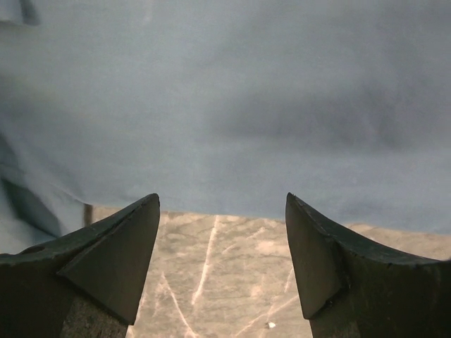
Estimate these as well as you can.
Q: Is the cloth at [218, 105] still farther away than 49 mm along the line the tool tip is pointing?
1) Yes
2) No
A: 1
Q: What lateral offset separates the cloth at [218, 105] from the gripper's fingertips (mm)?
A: Left by 4 mm
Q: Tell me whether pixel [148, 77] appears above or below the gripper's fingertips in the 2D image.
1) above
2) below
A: 1
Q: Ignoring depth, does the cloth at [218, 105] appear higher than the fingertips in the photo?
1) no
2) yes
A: 2
